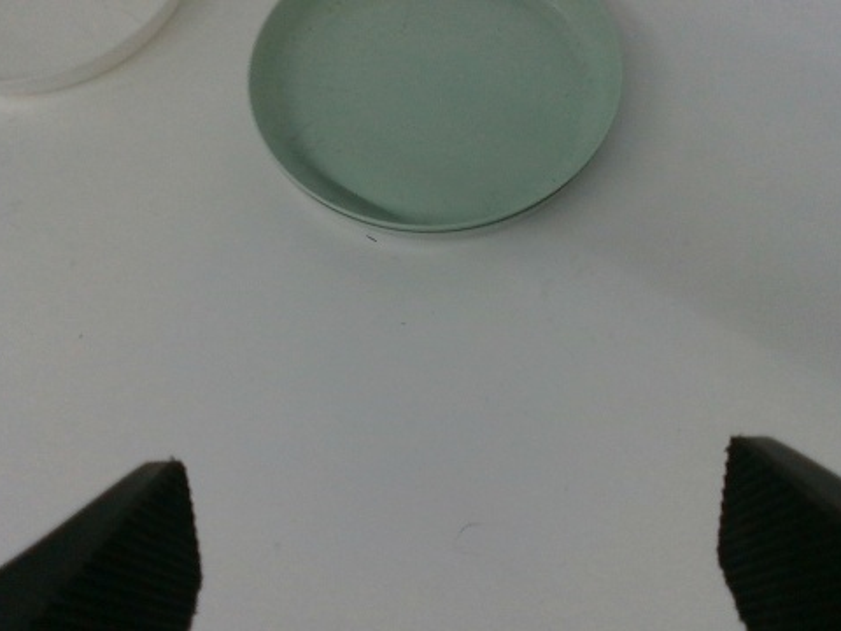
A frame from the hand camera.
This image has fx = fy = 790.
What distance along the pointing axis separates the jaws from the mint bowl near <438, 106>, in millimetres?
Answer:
Still 322 millimetres.
